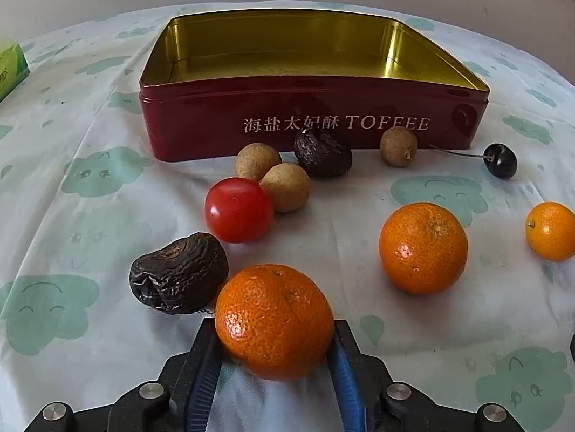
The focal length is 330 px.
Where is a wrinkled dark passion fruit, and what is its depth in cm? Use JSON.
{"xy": [179, 274], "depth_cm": 11.3}
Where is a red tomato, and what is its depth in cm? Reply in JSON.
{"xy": [238, 209], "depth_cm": 14.0}
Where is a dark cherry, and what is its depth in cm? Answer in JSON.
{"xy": [500, 161], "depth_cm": 18.6}
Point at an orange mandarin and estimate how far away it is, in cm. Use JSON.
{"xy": [273, 322], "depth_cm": 9.8}
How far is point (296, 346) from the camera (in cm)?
9.7
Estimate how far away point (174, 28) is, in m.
0.260
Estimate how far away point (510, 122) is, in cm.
25.6
